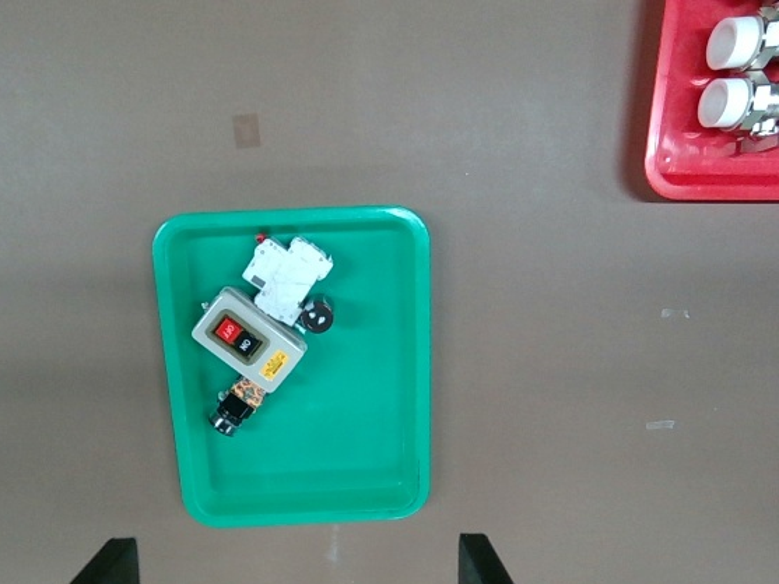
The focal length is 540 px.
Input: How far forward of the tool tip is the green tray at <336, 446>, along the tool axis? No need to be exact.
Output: 0.43 meters.
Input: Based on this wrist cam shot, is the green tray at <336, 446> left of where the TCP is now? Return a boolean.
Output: False
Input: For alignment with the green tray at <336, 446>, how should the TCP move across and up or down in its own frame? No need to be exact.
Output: Right by 0.01 meters, down by 0.09 meters.
